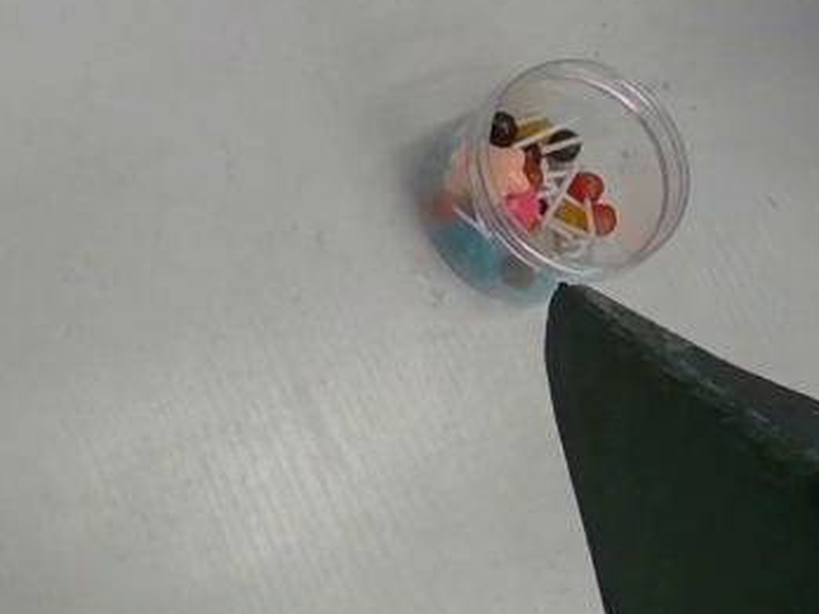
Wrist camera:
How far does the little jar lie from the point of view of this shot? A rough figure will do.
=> 40 cm
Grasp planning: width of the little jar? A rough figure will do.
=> 10 cm
